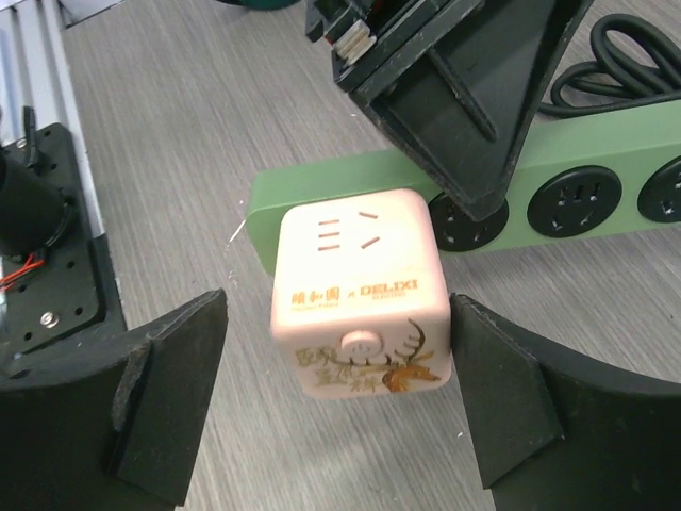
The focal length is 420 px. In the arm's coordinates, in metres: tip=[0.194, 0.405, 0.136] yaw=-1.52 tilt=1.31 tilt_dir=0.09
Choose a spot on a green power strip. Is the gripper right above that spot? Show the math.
Green power strip: at (634, 141)
Spot straight below the gripper: (334, 305)
Gap right in the image ≈ 0.115 m
Gap up in the image ≈ 0.058 m
Image right, in the arm's axes = (cos(yaw), sin(yaw)) = (cos(-1.52), sin(-1.52)) = (0.051, -0.999)
Image up, in the arm's axes = (-sin(yaw), cos(yaw)) = (0.999, 0.051)
Move = gap right × image right + gap up × image up = 0.115 × (0.051, -0.999) + 0.058 × (0.999, 0.051) = (0.064, -0.112) m
Target = tip + move = (0.194, 0.405) + (0.064, -0.112) = (0.258, 0.293) m
Distance to move = √(0.064² + (-0.112)²) = 0.129 m
Lined up (within 0.02 m)? 0.129 ≥ 0.02, so no
